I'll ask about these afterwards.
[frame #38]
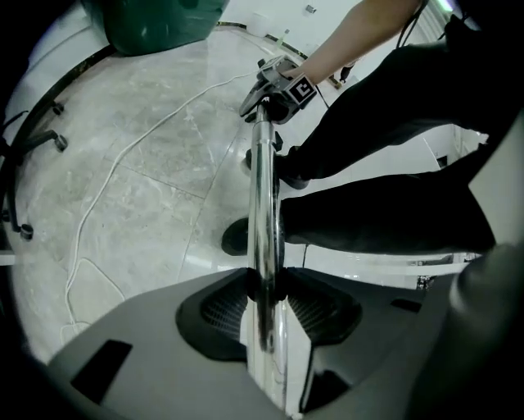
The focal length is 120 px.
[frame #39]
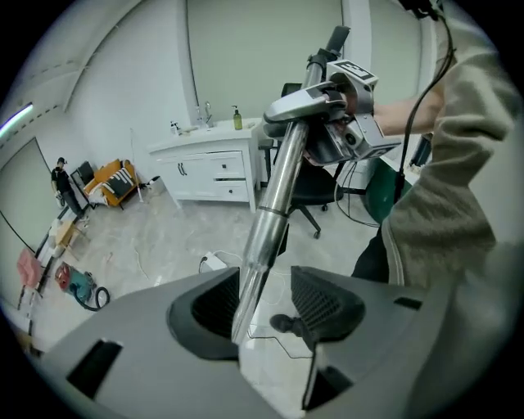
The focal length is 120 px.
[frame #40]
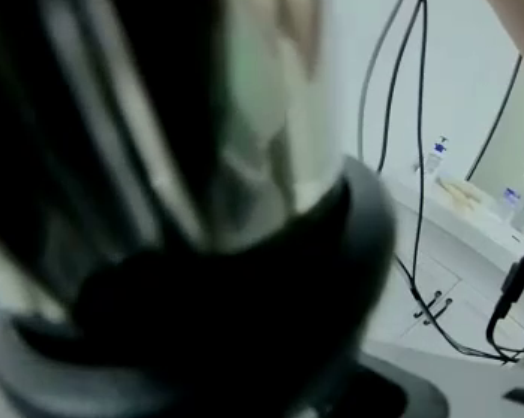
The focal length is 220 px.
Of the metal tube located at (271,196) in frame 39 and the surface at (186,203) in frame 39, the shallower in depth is the metal tube located at (271,196) in frame 39.
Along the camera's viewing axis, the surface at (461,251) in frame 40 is 45.1 centimeters out.
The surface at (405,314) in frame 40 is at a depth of 59.5 centimeters.
